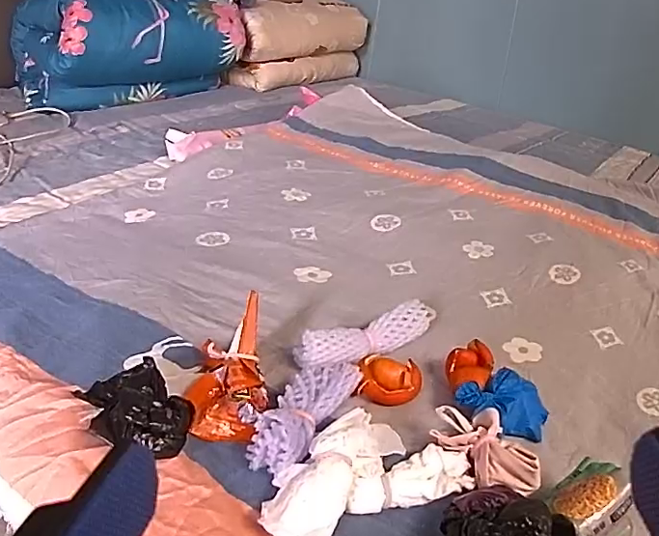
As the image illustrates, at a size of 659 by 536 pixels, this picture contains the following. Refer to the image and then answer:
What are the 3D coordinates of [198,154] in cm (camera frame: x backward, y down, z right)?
(-110.1, -21.6, -25.2)

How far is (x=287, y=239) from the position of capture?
2.787ft

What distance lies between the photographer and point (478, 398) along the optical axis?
0.506 metres

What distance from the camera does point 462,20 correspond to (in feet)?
6.587

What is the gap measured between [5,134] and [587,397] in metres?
1.384

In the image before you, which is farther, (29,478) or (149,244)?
(149,244)

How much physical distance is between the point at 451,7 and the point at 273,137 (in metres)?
1.215

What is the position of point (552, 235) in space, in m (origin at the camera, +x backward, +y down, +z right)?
(-0.878, -0.052, 0.346)

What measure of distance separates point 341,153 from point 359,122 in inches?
8.78

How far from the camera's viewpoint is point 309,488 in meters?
0.385

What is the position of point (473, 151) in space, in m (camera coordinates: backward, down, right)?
(-1.161, -0.237, 0.288)

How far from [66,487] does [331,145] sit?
3.010 ft

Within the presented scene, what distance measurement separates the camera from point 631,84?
166.2cm

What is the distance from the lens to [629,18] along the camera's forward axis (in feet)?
5.239

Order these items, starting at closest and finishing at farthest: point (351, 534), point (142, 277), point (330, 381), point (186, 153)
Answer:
point (351, 534) → point (330, 381) → point (142, 277) → point (186, 153)

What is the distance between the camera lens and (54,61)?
1392mm

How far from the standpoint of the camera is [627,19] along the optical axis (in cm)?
160.3

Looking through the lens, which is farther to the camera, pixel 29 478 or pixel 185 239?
pixel 185 239

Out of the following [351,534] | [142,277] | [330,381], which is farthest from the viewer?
[142,277]

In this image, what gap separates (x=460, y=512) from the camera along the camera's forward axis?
37.3 centimetres

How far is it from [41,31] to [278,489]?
1.555 meters

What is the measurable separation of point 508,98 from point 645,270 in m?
1.351

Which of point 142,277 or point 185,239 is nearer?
point 142,277
